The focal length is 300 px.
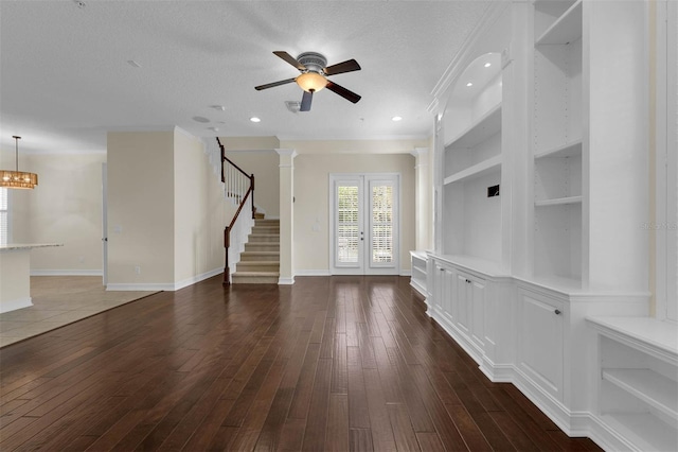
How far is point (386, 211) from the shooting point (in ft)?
24.0

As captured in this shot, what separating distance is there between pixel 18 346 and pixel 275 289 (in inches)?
137

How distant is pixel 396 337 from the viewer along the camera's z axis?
329cm

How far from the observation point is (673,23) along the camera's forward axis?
5.33 ft

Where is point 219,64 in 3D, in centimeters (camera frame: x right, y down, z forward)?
(-140, -190, 358)

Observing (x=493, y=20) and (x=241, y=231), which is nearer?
(x=493, y=20)

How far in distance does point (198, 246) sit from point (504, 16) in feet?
21.5

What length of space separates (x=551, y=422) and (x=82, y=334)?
4507mm

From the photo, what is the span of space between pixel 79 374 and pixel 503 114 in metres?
4.11

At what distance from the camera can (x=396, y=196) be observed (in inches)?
288

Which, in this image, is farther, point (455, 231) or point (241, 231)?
point (241, 231)

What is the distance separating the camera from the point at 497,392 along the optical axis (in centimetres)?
224

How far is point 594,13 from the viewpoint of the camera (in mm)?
1803

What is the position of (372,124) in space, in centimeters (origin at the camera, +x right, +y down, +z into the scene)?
(62, -189, 570)

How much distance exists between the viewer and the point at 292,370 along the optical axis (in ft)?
8.43

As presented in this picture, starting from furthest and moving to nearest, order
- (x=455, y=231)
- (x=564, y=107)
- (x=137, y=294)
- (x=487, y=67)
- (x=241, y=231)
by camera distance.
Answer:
(x=241, y=231) > (x=137, y=294) > (x=455, y=231) > (x=487, y=67) > (x=564, y=107)

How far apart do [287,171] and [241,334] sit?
12.7 feet

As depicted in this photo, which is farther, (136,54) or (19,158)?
(19,158)

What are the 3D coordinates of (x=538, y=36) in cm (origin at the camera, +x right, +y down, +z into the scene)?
(151, -143, 230)

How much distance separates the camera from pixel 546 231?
90.5 inches

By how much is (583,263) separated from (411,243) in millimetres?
5421

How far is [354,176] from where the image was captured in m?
7.38

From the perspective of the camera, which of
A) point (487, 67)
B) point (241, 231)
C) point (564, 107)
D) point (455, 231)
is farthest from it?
point (241, 231)
